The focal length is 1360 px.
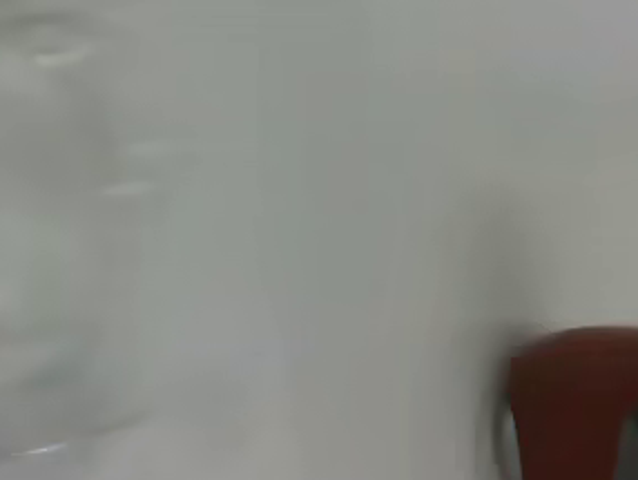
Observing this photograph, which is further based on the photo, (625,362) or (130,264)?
(625,362)

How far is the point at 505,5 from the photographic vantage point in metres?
0.51

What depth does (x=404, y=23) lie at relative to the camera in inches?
16.90

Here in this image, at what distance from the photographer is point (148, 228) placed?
29.7cm

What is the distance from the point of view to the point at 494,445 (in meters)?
0.47

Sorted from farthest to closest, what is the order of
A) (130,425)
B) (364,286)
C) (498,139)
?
1. (498,139)
2. (364,286)
3. (130,425)

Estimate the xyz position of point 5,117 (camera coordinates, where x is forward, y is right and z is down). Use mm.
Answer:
(257, -60, -23)

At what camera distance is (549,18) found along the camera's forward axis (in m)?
0.56

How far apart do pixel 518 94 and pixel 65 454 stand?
0.30m

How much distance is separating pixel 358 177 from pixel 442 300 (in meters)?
0.07

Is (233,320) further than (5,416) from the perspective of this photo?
Yes

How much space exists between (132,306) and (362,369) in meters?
0.11

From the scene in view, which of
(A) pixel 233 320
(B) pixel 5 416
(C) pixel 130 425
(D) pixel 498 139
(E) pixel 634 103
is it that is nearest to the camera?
(B) pixel 5 416

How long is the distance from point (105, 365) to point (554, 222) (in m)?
0.30

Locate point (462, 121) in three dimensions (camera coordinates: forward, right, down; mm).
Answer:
(467, 49, -40)

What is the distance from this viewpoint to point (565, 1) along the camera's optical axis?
1.914 feet

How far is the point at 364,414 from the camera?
383 mm

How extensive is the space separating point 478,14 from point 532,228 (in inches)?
3.39

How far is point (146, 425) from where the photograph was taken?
291 mm

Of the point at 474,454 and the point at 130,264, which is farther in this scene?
the point at 474,454

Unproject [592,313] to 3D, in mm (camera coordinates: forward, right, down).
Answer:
(579, 113, 30)

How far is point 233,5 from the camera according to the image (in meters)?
0.34
